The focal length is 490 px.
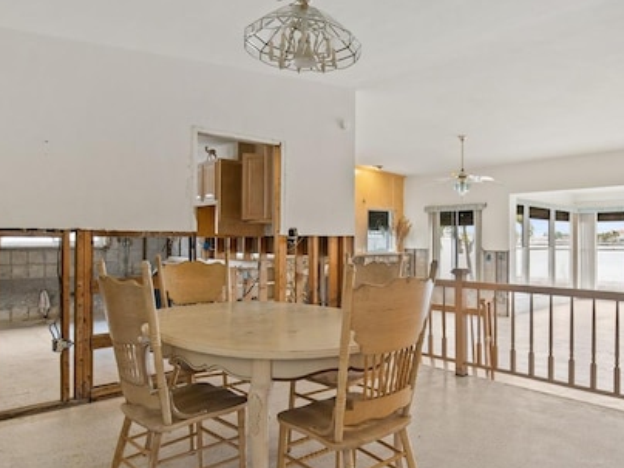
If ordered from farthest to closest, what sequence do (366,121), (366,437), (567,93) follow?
(366,121) → (567,93) → (366,437)

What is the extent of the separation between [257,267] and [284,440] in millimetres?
2787

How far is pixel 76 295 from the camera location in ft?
12.2

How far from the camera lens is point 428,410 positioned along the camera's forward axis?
3.10 m

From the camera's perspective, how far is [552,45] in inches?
133

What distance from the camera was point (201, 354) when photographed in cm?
195

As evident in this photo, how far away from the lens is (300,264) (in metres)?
4.63

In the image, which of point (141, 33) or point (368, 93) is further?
point (368, 93)

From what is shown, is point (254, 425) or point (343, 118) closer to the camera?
point (254, 425)

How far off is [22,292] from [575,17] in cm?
462

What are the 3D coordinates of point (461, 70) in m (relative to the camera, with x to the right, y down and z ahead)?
(1.24, -1.34, 3.99)

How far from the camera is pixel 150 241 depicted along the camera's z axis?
14.0 ft

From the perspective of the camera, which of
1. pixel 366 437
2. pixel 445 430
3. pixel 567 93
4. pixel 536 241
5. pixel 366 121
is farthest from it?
pixel 536 241

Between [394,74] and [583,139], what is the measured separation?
351 cm

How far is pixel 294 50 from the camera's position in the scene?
2476 mm

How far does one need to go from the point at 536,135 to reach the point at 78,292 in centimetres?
537

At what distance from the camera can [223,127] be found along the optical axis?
13.8 feet

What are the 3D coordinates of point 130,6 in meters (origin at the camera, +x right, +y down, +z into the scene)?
(-1.06, -1.35, 3.24)

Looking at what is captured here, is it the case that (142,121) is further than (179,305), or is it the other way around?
(142,121)

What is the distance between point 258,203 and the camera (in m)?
4.58

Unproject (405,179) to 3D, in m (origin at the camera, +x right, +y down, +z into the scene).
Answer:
(1.93, -1.09, 9.85)

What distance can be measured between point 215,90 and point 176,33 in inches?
25.8

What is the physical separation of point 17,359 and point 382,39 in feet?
14.5
